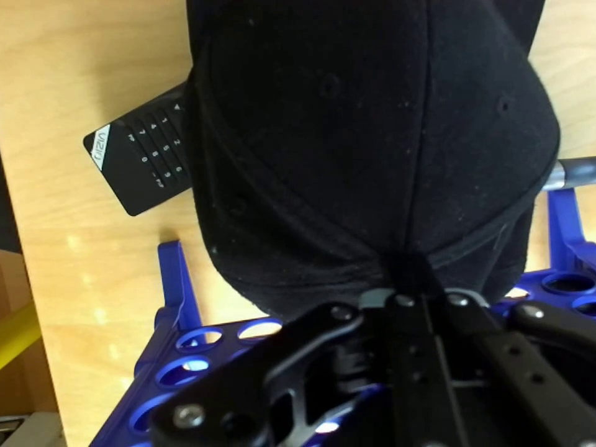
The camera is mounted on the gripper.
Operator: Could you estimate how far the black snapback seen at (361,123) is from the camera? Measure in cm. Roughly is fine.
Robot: 16 centimetres
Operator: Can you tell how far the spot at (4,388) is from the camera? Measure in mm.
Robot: 1280 millimetres
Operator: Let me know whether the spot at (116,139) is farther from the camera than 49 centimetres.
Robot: no
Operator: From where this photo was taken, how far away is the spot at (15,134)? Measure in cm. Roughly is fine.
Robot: 31 centimetres
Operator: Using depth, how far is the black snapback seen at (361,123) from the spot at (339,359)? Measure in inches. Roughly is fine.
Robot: 3 inches
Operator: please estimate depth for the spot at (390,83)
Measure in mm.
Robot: 155 millimetres
